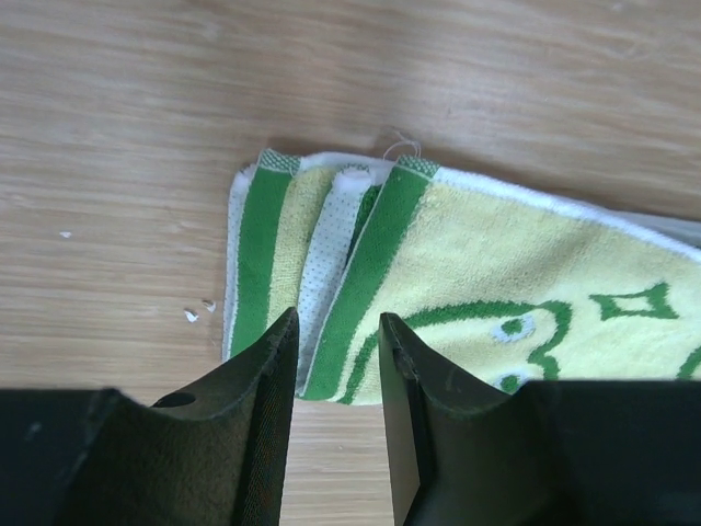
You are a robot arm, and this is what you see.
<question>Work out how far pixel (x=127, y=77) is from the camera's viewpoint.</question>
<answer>Depth: 13.8 cm.</answer>
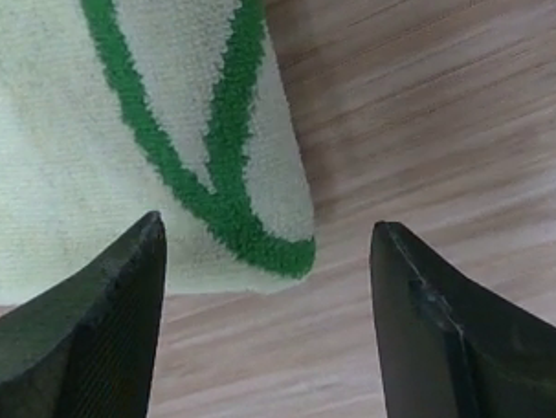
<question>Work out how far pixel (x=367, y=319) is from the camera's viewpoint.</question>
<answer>Depth: 17.9 cm.</answer>
